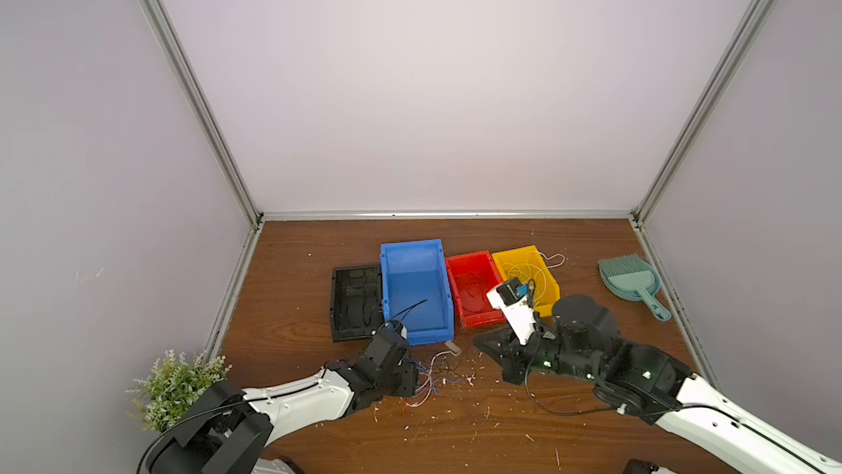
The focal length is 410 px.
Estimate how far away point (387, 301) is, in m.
0.912
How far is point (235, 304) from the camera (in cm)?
106.5
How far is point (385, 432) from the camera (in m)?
0.846
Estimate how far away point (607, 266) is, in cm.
109.8
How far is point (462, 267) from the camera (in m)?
1.029
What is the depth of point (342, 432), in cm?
84.4
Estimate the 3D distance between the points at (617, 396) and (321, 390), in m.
0.390
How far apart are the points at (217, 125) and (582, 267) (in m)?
1.031
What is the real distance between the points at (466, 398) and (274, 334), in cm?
48.9
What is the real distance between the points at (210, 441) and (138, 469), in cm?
7.2
